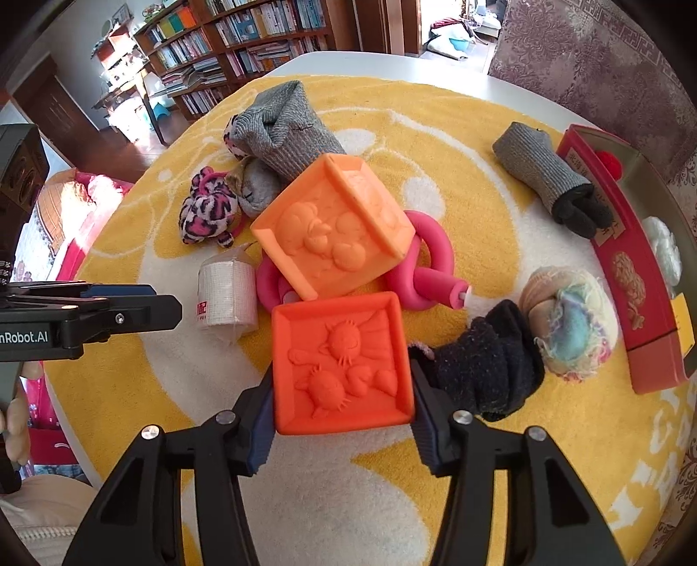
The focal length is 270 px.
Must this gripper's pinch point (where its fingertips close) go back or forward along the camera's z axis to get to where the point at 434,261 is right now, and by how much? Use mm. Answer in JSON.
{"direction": "forward", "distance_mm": 22}

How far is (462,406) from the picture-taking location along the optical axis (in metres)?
0.106

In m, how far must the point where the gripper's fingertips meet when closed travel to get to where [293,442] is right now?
0.055

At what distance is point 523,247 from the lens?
0.163 m

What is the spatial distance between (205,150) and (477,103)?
0.343 meters

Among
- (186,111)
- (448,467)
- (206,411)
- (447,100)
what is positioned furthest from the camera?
(186,111)

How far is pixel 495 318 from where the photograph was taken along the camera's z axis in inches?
4.61

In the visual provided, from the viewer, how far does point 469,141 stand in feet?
0.691

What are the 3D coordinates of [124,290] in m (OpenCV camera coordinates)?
(-0.152, -0.005, 0.139)

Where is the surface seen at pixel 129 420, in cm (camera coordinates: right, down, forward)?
(-17.4, 10.0, 14.8)

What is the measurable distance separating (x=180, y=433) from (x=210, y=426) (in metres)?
0.013

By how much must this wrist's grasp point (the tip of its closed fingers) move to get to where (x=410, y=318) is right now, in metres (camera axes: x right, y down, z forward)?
(0.038, -0.024, 0.026)

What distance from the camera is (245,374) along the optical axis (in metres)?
0.154

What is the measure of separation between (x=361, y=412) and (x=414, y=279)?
0.253 ft

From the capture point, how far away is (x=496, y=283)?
0.513 ft

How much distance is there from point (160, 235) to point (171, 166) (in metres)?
0.124

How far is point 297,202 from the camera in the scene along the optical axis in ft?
0.365

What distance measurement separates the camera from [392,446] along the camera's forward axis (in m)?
0.129

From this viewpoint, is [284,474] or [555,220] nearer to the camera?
[284,474]

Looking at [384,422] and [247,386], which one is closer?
[384,422]

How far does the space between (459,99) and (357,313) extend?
12.66 inches

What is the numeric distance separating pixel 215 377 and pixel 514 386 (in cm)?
17.0

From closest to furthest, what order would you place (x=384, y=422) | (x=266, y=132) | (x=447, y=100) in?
1. (x=384, y=422)
2. (x=266, y=132)
3. (x=447, y=100)

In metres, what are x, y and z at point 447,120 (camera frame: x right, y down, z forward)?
(0.111, -0.191, 0.226)

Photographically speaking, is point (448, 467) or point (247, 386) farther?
point (247, 386)

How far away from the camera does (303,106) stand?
122 mm

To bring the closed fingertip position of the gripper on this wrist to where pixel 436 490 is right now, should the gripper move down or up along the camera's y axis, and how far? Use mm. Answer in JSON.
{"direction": "down", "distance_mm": 71}
